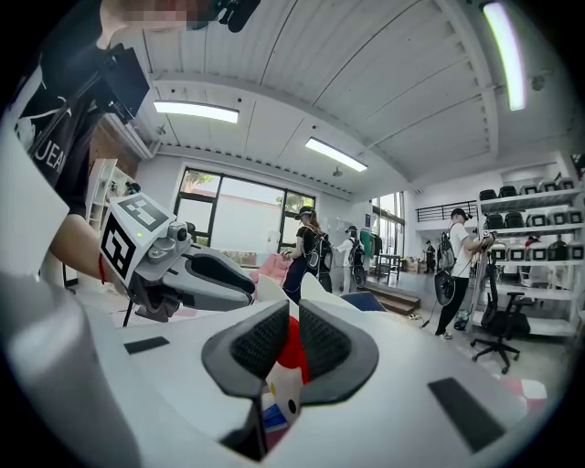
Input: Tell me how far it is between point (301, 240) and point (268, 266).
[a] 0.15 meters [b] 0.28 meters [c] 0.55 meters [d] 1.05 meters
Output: [d]
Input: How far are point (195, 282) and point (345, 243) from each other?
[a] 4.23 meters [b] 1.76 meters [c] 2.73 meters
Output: [c]
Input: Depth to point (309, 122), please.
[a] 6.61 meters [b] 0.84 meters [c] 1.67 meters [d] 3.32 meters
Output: [c]
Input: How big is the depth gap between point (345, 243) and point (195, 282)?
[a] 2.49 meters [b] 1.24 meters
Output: [a]
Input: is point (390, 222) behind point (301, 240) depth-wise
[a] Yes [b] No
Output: [a]
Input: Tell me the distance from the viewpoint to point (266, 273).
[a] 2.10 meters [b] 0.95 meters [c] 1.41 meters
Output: [a]
